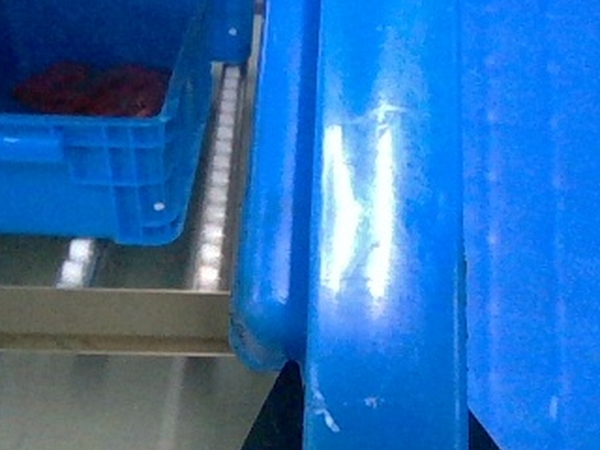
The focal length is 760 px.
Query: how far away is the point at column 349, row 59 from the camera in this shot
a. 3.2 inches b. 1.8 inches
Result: a
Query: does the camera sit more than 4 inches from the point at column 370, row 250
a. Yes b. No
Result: b
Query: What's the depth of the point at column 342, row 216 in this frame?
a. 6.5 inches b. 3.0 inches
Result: b
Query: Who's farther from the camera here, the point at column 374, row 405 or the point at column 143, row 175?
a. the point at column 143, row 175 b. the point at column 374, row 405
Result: a
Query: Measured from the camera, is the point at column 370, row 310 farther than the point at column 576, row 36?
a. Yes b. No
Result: b
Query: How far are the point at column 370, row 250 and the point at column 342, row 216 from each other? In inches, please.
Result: 0.2 inches
